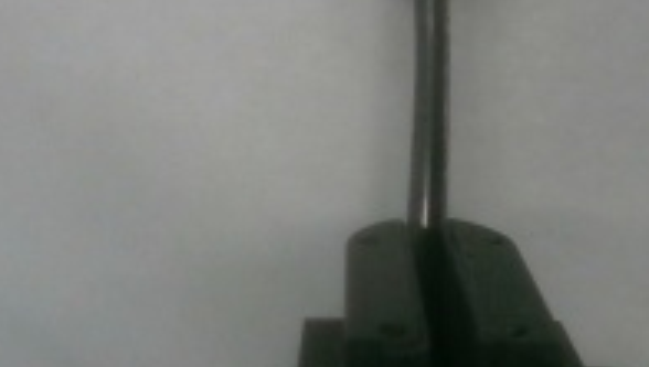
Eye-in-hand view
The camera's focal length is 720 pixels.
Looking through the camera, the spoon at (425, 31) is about 0.112m away.
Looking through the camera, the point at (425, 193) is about 0.113m away.
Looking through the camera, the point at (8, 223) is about 0.123m away.
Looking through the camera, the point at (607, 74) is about 0.113m away.
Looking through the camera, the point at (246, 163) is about 0.119m away.
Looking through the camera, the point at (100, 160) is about 0.122m away.
